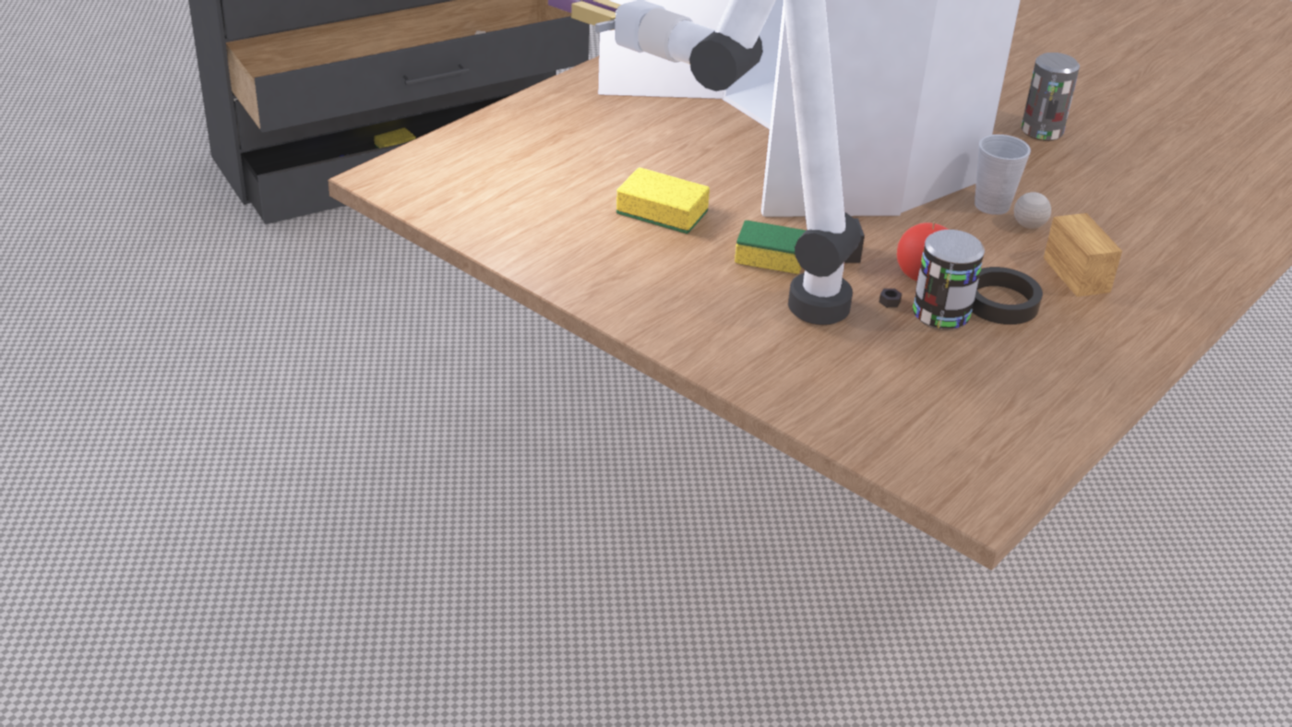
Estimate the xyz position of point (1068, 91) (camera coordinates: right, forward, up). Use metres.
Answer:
(0.642, 2.293, 0.413)

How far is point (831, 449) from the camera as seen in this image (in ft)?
5.68

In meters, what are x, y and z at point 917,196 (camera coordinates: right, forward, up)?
(0.388, 2.157, 0.239)

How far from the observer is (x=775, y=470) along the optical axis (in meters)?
3.12

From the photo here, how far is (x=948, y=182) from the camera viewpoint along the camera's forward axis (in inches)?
86.02

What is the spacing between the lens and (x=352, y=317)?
11.415 ft

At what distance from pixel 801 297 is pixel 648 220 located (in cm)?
29.1

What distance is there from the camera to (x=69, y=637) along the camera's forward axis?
2677mm

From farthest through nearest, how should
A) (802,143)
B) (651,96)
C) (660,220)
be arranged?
1. (651,96)
2. (660,220)
3. (802,143)

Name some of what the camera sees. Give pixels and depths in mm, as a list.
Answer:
- nut [890, 297]: 1958 mm
- sponge [663, 200]: 2073 mm

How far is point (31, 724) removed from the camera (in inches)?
99.33

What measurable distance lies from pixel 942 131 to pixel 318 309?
5.996 feet

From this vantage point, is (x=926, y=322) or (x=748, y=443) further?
(x=748, y=443)

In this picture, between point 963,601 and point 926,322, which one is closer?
point 926,322

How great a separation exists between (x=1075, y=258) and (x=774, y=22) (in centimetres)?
66.3

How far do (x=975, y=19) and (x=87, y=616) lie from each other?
185.0 cm

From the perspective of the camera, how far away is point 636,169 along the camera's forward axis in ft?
7.27

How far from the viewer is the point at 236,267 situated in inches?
142.58
